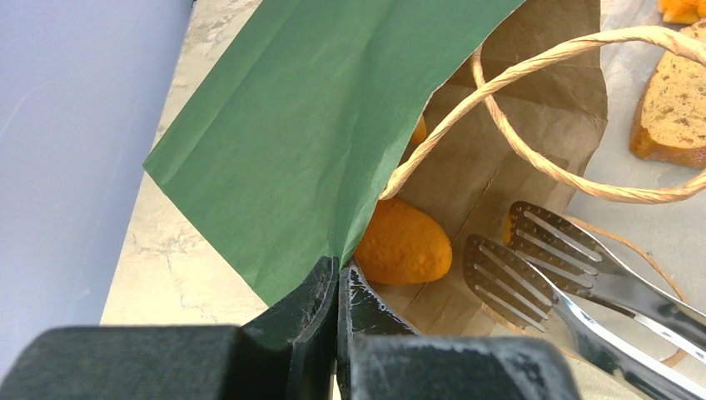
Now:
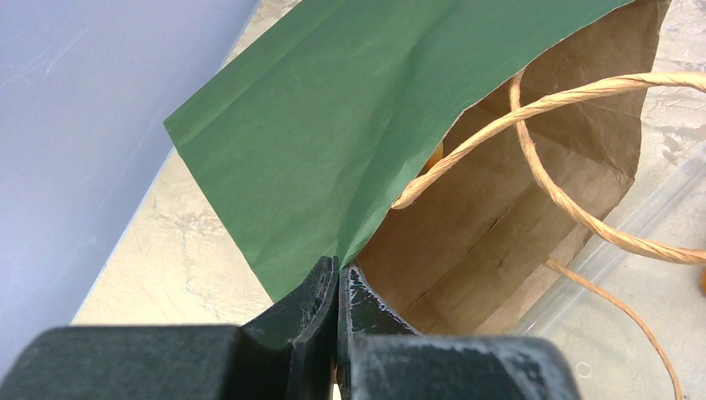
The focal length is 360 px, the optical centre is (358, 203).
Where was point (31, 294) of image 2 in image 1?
hidden
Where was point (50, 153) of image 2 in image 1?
[21, 216]
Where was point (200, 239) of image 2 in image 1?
[183, 257]
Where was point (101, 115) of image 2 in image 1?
[62, 171]
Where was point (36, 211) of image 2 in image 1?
[22, 274]
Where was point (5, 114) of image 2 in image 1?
out of view
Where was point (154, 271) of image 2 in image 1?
[149, 300]
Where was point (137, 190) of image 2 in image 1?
[117, 234]
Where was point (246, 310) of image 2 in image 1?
[241, 307]
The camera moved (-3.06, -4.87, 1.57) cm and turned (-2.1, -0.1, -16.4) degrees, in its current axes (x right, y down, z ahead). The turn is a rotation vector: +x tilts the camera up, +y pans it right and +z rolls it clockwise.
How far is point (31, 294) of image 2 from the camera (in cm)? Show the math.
Same point in image 1: hidden, so can't triangulate
Estimated depth ≈ 37.0 cm
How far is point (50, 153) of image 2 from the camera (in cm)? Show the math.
Same point in image 1: (21, 216)
Lens distortion: small
Corrected for the turn = (21, 216) rotated by (2.1, 0.1, 16.4) degrees = (33, 107)
Parallax in y = 107 - 153 = -46 px
Pixels from centre = 107 - 203 = -96 px
Depth = (focal length * move down - pixels from centre * move ahead) / parallax = (360 * (-4.87) - (-96) * 1.57) / (-46) = (-1753.2 - (-150.72)) / (-46) = -1602.48 / (-46) = 34.8 cm
